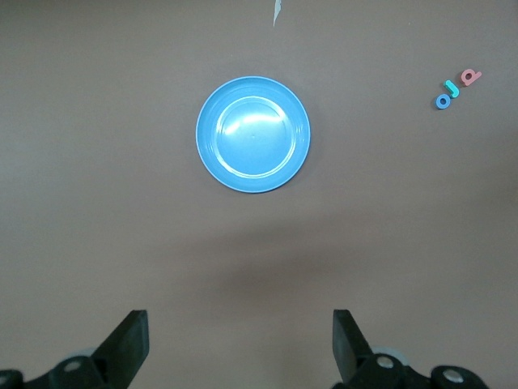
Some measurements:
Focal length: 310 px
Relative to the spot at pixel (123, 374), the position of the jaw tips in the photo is higher.
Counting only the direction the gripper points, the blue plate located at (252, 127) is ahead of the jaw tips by 41 centimeters.
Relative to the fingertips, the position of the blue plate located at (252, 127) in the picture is higher.
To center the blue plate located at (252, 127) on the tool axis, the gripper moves 1 centimeter to the left and 15 centimeters up.
